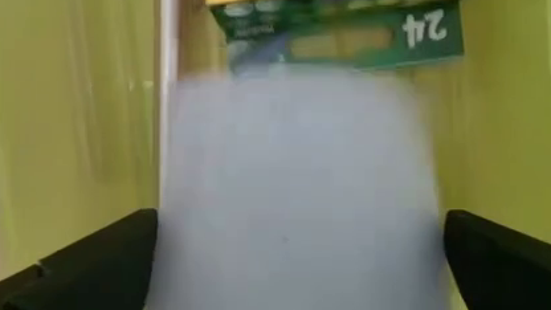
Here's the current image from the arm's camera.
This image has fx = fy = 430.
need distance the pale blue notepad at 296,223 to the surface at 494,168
6.4 cm
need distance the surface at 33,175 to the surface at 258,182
7.6 cm
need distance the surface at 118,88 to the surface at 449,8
10.3 cm
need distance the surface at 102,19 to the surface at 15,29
2.9 cm
